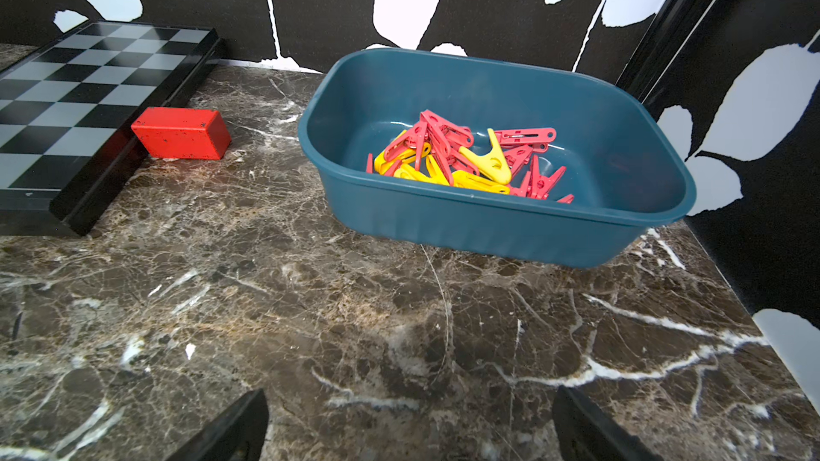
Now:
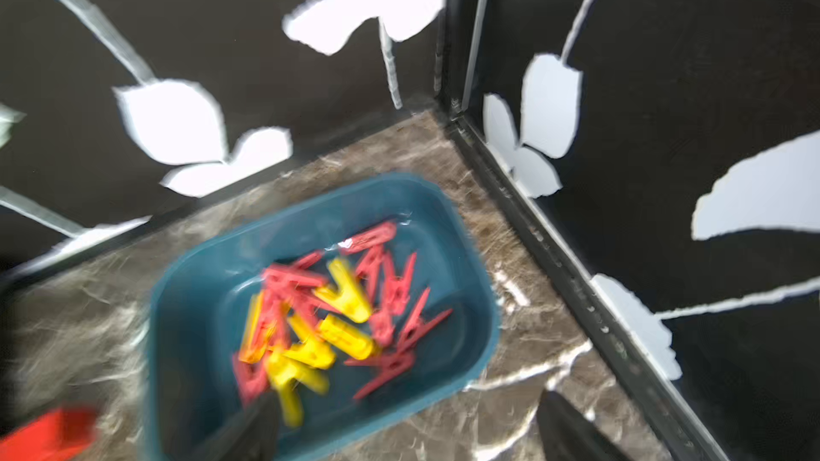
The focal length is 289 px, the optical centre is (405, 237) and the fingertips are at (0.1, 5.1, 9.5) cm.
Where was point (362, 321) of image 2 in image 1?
[501, 181]
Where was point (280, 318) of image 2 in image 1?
[420, 152]
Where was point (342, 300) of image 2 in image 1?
[487, 158]
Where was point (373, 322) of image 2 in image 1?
[509, 190]
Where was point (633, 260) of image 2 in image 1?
out of view
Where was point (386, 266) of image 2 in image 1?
[533, 165]
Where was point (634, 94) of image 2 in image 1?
out of view
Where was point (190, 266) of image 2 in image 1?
[371, 59]
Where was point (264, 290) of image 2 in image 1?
[417, 123]
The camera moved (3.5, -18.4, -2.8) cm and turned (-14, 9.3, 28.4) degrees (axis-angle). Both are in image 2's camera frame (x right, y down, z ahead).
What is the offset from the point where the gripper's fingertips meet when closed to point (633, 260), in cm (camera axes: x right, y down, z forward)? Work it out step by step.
In image 1: out of view, so can't triangulate
Estimated depth ~ 25.4 cm
Right of the camera = (x - centre x) * depth / focal length = (633 - 405) * 25.4 / 289 = 20.0 cm
Down from the camera = (y - centre y) * depth / focal length = (260 - 237) * 25.4 / 289 = 2.0 cm
Offset = (right, down, depth) - fingertips = (20.0, 2.0, 25.4) - (0.1, 5.1, 9.5) = (19.9, -3.1, 15.9) cm
Between the fingers? no
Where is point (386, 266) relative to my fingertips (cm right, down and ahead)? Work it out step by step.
In image 1: (533, 165)
Lens distortion: small
Corrected for the turn = (533, 165) rotated by (14, -9.3, -28.4) degrees = (424, 45)
Shift in y = 45 - 266 = -221 px
Pixels from centre = 45 - 237 = -192 px
Depth = (focal length * move down - pixels from centre * move ahead) / shift = (289 * (-18.4) - (-192) * (-2.8)) / (-221) = (-5317.6 - 537.6) / (-221) = -5855.2 / (-221) = 26.5 cm
Right of the camera ~ -1.7 cm
Down from the camera ~ 2.5 cm
Offset = (right, down, depth) - fingertips = (-1.7, 2.5, 26.5) - (0.1, 5.1, 9.5) = (-1.8, -2.6, 17.0) cm
Between the fingers? no
